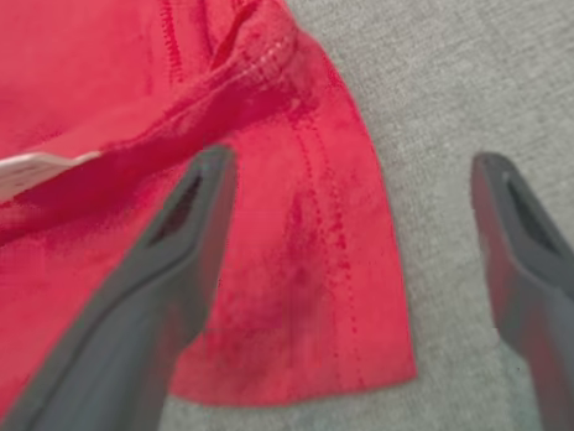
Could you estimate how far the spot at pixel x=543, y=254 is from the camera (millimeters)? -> From the viewpoint of this photo, the spot at pixel x=543, y=254 is 82 mm away.
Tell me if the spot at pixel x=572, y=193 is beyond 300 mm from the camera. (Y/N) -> N
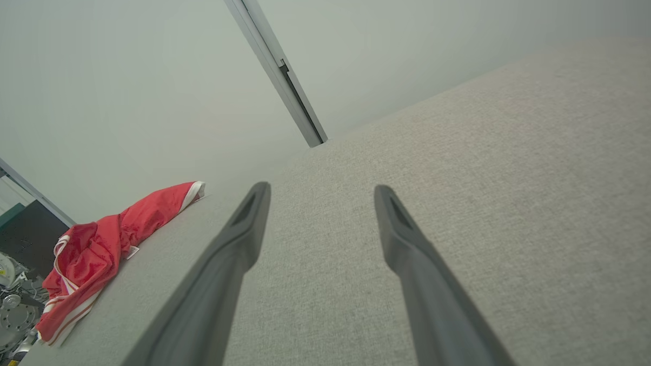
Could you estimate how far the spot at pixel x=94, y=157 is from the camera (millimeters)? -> From the viewpoint of this photo, the spot at pixel x=94, y=157 is 859 mm away.
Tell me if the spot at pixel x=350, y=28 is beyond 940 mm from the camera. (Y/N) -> N
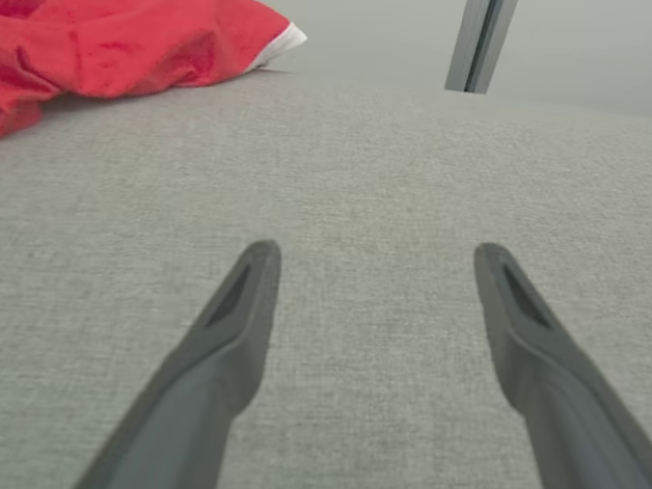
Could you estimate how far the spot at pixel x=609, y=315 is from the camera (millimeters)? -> From the viewpoint of this photo, the spot at pixel x=609, y=315 is 204 mm away.
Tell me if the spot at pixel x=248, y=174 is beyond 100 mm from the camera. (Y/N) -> Y
